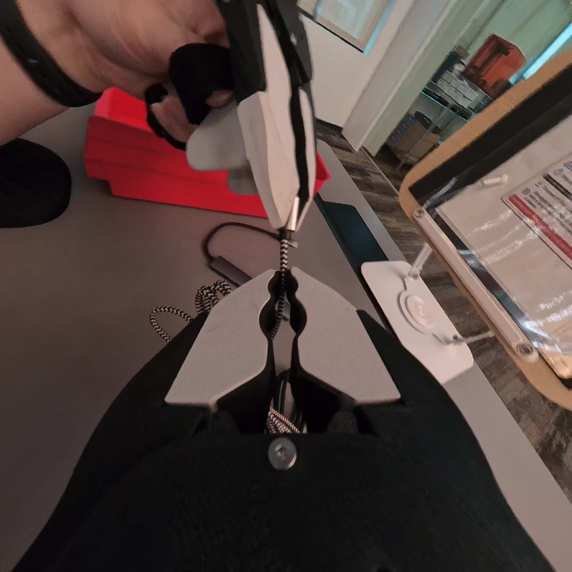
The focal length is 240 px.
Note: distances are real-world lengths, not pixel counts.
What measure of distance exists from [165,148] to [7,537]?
0.32 metres

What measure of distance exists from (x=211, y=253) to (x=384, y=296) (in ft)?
0.97

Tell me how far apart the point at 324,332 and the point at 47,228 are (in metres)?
0.32

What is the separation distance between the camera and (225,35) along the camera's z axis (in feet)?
0.43

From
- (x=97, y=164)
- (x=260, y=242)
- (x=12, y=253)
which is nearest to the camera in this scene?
(x=12, y=253)

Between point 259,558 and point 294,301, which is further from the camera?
point 294,301

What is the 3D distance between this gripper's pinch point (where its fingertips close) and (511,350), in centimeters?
28.1

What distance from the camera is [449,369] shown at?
0.39m

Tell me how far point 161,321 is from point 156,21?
22.1 centimetres

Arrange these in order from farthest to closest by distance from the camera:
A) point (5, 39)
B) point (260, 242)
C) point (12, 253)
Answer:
point (260, 242)
point (12, 253)
point (5, 39)

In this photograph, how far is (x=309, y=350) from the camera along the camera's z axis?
7.9 centimetres

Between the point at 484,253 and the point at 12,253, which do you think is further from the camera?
the point at 484,253

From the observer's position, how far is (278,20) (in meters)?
0.12

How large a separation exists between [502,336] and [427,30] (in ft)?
11.00

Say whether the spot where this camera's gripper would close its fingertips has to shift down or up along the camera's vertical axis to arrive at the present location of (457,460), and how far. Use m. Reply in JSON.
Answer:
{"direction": "down", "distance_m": 0.045}

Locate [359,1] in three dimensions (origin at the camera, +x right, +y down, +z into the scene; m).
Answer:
(0.681, -2.652, 2.234)

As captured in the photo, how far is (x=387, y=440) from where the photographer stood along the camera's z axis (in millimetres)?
56

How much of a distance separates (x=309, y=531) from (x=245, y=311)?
67 millimetres

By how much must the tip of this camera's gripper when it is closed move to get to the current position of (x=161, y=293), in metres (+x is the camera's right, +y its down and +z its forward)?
(-0.135, 0.015, 0.117)

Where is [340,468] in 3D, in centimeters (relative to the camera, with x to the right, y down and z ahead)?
(1.1, 3.6, 4.8)

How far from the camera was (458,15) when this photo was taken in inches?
90.18

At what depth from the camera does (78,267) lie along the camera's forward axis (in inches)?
9.51

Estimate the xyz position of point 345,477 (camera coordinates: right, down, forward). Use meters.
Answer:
(0.012, 0.037, 0.047)

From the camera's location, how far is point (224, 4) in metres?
0.10

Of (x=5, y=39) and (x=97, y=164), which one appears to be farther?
(x=97, y=164)

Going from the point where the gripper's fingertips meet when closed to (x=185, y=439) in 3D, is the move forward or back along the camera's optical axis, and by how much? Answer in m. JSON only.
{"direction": "back", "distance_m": 0.093}

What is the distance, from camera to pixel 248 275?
1.048 ft
